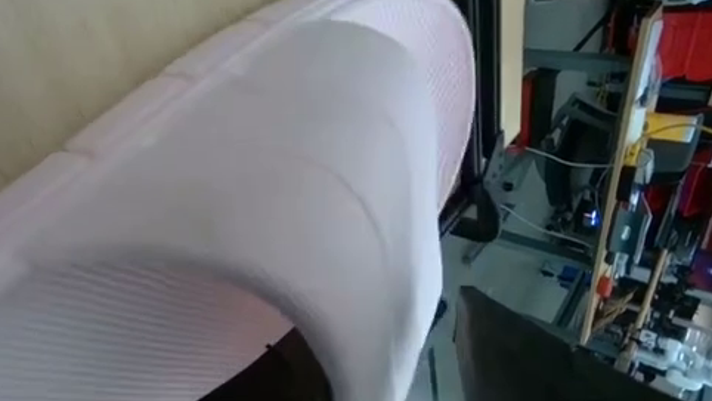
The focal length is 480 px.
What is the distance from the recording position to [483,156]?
61.4cm

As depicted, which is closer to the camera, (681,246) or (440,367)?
(440,367)

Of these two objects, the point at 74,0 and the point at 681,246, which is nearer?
the point at 74,0

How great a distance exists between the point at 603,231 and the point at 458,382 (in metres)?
1.836

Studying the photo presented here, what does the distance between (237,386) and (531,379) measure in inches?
1.62

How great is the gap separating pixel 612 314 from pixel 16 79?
3.191 m

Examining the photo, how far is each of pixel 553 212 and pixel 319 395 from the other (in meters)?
3.356

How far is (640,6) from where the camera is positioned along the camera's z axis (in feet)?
6.357

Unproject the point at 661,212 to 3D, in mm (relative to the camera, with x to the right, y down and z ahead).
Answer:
(2659, 105, 4141)

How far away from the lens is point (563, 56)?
8.453ft

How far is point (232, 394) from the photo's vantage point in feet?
0.199

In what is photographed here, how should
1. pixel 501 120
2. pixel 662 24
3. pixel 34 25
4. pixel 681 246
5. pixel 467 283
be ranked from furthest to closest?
pixel 681 246, pixel 467 283, pixel 662 24, pixel 501 120, pixel 34 25

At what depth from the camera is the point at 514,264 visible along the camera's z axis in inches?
152.55

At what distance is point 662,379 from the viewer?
128.49 inches

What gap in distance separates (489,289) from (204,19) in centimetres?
352.7

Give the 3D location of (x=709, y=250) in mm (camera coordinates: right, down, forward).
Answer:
(3181, 453, 4242)

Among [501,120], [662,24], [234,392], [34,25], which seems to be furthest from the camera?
[662,24]

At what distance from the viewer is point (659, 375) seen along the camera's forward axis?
10.754ft

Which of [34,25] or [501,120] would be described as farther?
[501,120]

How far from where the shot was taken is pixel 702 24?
1.862m

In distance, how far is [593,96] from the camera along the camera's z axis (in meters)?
2.869

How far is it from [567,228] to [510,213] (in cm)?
39.3

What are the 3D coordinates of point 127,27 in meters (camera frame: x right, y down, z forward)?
(-0.112, -0.084, 0.237)
